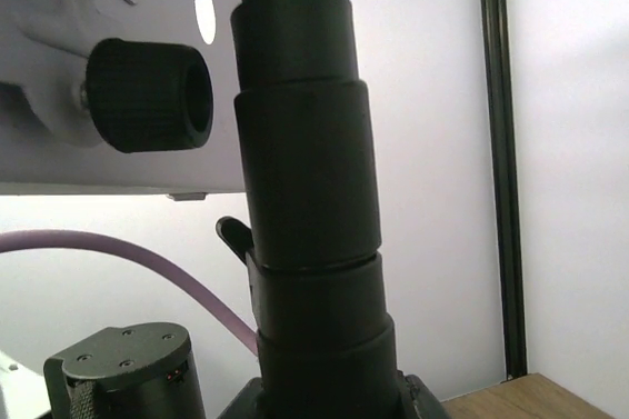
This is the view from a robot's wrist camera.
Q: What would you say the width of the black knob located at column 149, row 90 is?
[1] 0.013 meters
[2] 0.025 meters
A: 2
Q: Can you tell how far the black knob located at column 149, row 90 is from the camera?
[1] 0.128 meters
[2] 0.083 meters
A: 2
